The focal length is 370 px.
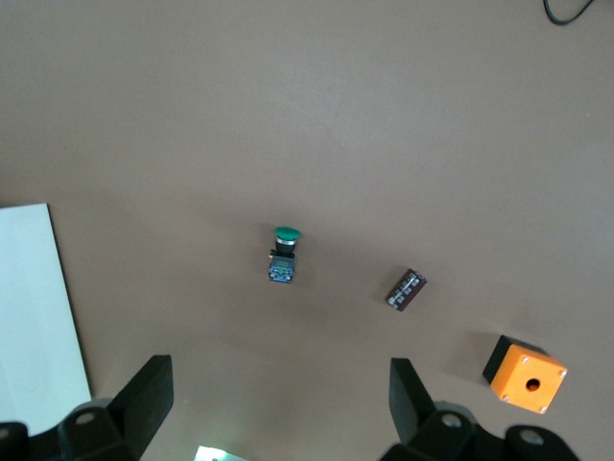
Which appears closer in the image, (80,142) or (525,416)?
(80,142)

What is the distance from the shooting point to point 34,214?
1.791 ft

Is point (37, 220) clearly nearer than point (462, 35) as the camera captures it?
No

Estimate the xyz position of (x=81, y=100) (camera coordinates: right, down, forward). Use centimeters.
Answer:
(-33.7, -19.4, 54.3)

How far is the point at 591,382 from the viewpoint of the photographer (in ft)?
1.965

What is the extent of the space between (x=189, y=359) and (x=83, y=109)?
1.393ft

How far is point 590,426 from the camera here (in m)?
0.614

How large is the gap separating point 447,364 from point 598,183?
0.354 metres

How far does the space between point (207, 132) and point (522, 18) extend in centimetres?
46.3

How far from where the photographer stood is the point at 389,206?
55.5 centimetres

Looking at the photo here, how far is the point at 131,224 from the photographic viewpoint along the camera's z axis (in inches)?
22.75

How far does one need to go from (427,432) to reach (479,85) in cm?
53.2

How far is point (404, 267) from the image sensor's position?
573 mm

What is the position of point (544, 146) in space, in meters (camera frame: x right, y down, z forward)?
(0.339, -0.123, 0.530)

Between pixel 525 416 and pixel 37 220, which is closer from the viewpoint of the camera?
pixel 37 220

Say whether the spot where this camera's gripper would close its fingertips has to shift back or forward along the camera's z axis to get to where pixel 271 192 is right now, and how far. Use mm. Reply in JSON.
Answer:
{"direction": "forward", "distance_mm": 395}

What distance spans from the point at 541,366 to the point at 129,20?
767 millimetres

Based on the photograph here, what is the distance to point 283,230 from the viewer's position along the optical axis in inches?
21.69

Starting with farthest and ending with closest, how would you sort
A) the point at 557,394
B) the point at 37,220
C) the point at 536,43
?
the point at 557,394 > the point at 37,220 > the point at 536,43

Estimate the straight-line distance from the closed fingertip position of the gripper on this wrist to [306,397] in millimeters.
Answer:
510

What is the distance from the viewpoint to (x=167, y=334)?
61.2cm

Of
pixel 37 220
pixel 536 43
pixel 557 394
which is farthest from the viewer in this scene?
pixel 557 394

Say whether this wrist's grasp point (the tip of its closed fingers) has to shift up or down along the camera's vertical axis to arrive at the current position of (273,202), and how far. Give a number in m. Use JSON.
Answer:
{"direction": "up", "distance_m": 0.105}

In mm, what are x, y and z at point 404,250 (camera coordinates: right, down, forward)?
(145, 28, 568)

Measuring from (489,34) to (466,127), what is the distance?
0.126m

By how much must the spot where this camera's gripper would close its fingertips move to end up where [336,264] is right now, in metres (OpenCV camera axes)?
(0.052, -0.009, 0.413)

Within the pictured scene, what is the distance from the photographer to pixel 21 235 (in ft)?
1.711
